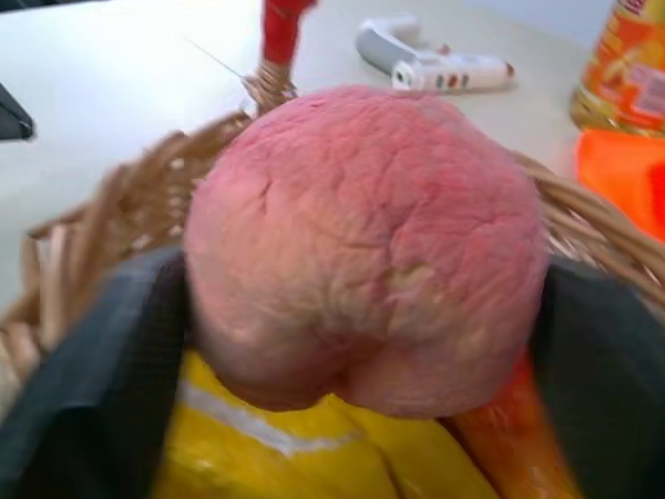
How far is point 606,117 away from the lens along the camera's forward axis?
42.5cm

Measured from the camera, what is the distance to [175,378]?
78mm

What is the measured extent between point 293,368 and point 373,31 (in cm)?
48.8

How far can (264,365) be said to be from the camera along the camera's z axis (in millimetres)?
76

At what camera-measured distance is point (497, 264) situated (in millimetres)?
75

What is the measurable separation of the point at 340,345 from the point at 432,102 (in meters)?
0.045

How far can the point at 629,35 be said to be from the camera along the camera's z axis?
1.289 feet

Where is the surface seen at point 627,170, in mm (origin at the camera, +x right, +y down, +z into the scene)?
(196, -53, 348)

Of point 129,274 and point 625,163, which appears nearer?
point 129,274

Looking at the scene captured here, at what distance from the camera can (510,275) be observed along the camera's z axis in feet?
0.248

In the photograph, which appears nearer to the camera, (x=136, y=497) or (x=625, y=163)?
(x=136, y=497)

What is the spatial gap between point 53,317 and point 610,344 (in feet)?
0.337

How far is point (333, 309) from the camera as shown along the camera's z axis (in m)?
0.071

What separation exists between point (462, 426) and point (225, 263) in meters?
0.110

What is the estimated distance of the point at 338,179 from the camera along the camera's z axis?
0.073 m

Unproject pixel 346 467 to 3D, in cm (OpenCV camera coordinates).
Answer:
(0.4, 5.9, 13.8)

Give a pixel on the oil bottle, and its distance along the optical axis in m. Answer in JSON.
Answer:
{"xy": [655, 40], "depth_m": 0.386}

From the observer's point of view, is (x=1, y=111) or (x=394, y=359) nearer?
(x=394, y=359)
